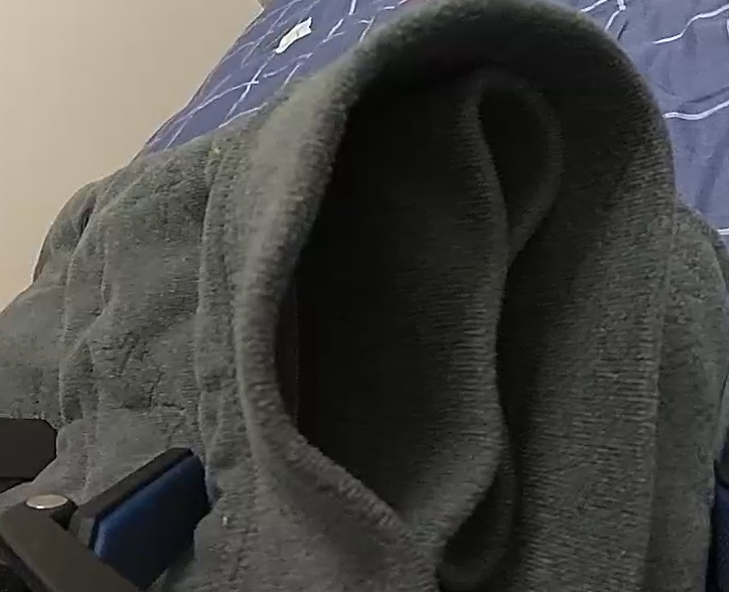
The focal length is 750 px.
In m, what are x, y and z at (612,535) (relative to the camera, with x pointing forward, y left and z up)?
(0.093, -0.033, -0.032)

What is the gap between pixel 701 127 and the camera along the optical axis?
0.22 m

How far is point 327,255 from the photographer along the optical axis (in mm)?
101

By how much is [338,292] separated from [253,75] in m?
0.55

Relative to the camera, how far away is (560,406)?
0.10 m

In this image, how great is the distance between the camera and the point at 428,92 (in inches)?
3.69

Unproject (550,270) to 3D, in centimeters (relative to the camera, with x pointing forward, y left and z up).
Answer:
(10.1, -2.5, 0.3)

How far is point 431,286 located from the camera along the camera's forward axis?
3.87 inches

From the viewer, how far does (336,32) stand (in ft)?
1.82

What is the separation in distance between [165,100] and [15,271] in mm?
563

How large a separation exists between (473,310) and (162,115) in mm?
1625

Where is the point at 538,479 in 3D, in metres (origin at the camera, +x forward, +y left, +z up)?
(0.098, -0.023, -0.025)

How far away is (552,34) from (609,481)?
0.192ft

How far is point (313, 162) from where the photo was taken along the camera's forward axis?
0.286 feet

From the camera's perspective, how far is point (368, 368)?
0.10 m

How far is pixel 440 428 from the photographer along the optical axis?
0.10 m

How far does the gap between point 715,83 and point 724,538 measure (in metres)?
0.18

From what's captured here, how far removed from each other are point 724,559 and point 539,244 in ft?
0.19
